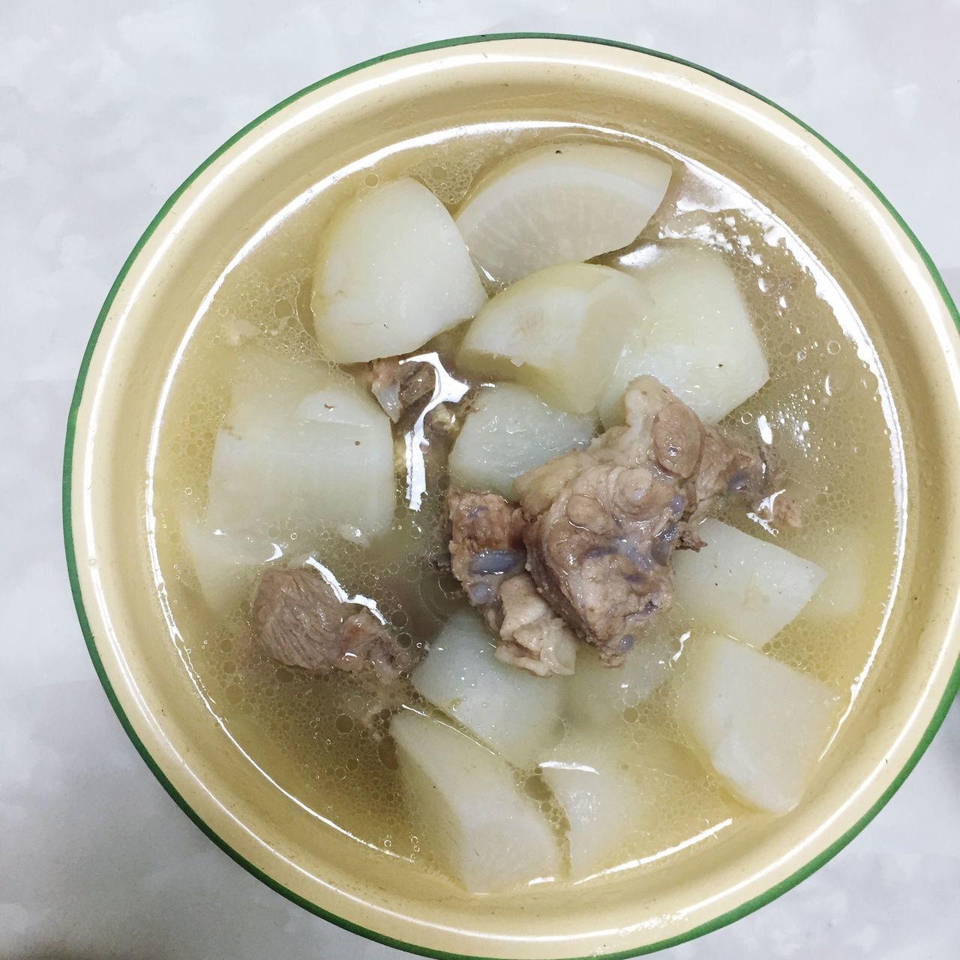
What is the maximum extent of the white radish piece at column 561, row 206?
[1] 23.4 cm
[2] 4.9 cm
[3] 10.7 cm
[2] 4.9 cm
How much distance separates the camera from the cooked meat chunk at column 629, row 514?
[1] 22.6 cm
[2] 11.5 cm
[1] 22.6 cm
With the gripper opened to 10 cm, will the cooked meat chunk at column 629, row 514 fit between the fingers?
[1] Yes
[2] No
[1] Yes
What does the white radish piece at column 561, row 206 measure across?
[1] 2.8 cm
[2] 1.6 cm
[1] 2.8 cm
